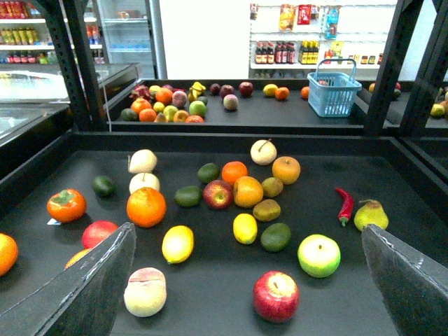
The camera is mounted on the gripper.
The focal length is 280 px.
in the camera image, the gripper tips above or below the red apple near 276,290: above
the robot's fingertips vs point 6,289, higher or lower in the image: higher
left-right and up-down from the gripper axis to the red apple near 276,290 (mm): 82 to the right, 357 down
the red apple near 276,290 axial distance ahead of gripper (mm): 242
